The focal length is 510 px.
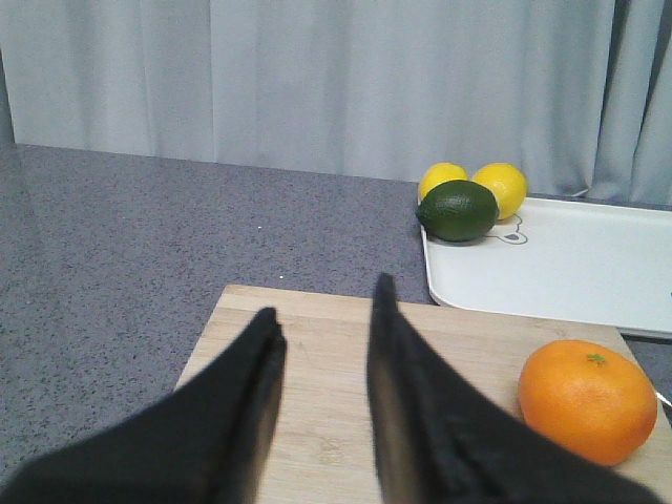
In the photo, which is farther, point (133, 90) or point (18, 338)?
point (133, 90)

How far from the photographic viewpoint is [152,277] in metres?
0.474

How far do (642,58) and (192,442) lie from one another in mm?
726

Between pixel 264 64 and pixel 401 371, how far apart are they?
634 mm

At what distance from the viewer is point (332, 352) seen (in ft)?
1.235

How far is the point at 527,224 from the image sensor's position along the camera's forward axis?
62.5 cm

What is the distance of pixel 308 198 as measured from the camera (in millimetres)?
653

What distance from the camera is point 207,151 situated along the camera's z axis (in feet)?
2.406

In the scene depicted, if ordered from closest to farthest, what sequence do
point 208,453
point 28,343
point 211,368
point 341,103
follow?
point 208,453, point 211,368, point 28,343, point 341,103

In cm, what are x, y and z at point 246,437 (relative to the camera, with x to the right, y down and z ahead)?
(-1.4, 3.2, 7.9)

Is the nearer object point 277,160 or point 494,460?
point 494,460

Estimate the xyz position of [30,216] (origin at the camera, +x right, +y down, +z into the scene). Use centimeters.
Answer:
(-33.1, -1.3, 56.2)

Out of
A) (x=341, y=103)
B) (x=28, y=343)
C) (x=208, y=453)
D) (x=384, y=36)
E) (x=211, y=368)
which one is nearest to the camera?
(x=208, y=453)

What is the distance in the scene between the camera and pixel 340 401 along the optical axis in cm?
33.6

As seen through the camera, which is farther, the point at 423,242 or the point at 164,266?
the point at 423,242

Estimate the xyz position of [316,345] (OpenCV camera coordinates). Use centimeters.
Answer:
(-1.5, 8.7, 38.1)

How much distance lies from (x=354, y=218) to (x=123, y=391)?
0.332 meters

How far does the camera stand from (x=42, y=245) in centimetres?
51.3

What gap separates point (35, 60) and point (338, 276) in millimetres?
529

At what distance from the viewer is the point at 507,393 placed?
354 mm

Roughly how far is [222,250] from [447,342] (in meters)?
0.250

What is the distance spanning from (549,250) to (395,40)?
1.036 feet

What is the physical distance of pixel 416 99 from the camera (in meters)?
0.681
